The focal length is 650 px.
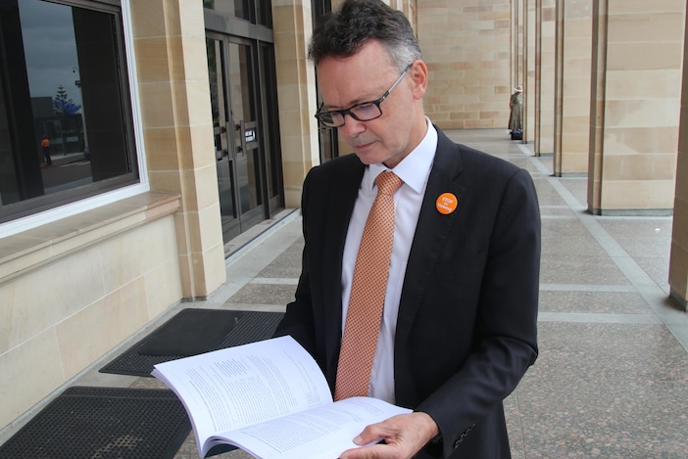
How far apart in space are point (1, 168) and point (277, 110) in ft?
19.0

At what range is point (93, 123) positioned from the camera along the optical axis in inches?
207

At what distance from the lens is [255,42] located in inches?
350

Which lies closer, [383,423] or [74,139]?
[383,423]

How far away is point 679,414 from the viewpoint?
3.64 metres

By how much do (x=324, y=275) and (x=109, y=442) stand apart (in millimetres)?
2461

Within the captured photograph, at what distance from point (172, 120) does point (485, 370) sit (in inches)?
181

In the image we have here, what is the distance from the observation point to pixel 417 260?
4.91 feet

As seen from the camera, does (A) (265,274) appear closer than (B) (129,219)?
No

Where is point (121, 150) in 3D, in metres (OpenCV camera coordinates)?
(-1.85, -0.66, 5.49)

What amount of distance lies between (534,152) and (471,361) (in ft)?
54.2

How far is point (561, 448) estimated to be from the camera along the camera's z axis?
131 inches

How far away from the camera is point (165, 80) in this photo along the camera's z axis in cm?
547

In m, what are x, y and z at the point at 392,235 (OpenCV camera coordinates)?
(0.12, 0.01, 1.56)

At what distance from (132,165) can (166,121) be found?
1.53 ft

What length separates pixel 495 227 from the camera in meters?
1.49

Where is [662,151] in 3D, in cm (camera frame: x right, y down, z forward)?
(449, -111, 911)

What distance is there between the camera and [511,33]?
27.4m

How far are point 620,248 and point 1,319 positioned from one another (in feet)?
20.7

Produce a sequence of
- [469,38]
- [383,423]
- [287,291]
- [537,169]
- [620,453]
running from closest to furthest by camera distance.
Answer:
[383,423], [620,453], [287,291], [537,169], [469,38]

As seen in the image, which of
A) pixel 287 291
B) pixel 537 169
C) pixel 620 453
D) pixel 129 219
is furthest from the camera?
pixel 537 169

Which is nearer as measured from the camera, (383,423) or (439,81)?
(383,423)

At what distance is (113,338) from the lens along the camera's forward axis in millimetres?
4863
